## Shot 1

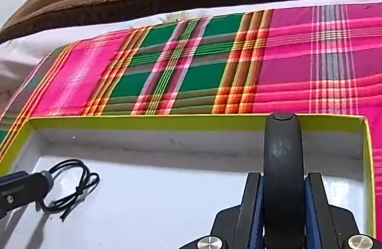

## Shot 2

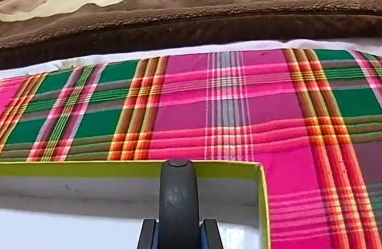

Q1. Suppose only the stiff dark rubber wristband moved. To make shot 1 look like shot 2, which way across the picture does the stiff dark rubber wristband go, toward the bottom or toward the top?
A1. Toward the bottom

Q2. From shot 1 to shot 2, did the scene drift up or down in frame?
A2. Down

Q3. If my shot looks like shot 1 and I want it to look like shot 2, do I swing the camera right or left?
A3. Right

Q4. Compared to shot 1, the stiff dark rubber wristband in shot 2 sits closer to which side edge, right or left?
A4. Left

